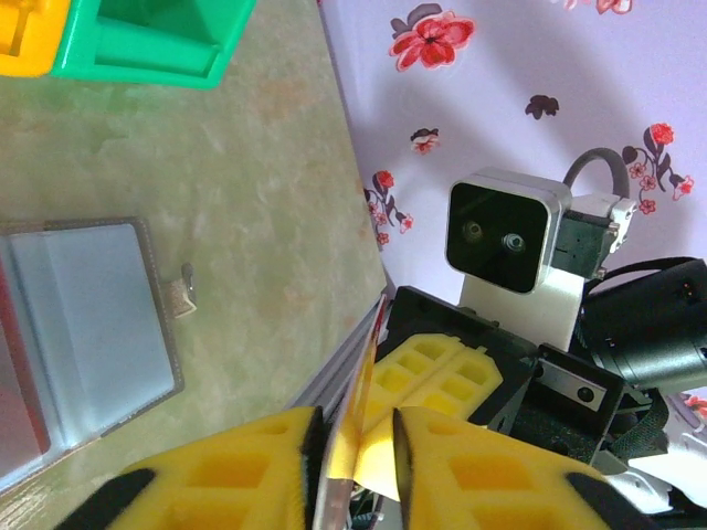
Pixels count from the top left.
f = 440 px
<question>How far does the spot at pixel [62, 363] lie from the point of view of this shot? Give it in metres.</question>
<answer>0.187 m</answer>
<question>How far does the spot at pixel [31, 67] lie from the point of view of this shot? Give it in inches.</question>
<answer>6.8 in</answer>
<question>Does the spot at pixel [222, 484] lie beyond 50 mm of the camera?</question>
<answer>yes</answer>
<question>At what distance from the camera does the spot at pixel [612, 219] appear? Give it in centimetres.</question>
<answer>16.4 cm</answer>
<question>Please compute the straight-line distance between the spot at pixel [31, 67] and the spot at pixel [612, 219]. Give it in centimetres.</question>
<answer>23.7 cm</answer>
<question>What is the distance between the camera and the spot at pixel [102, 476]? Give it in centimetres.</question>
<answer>20.3 cm</answer>
